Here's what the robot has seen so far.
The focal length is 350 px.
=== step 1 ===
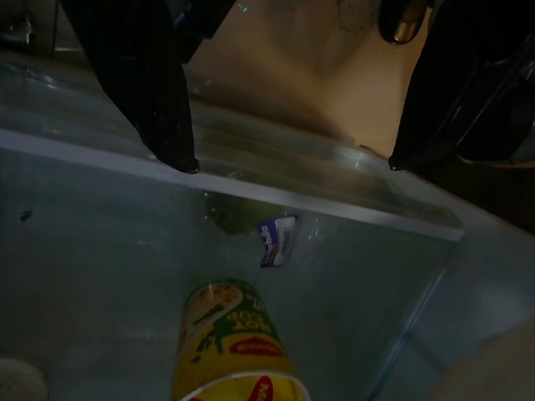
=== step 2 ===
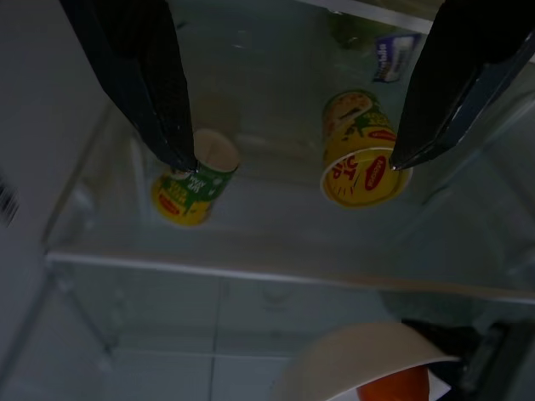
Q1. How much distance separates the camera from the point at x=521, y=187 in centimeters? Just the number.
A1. 35.9

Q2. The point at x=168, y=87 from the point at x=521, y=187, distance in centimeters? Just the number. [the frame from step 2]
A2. 40.2

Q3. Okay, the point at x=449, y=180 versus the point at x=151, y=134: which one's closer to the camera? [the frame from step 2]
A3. point at x=151, y=134

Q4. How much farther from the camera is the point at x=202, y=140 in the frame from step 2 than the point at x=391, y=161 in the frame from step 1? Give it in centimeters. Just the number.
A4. 26.4

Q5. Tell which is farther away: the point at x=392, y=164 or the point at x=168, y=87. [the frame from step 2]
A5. point at x=392, y=164

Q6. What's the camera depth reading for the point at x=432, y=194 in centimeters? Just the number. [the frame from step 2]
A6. 47.0

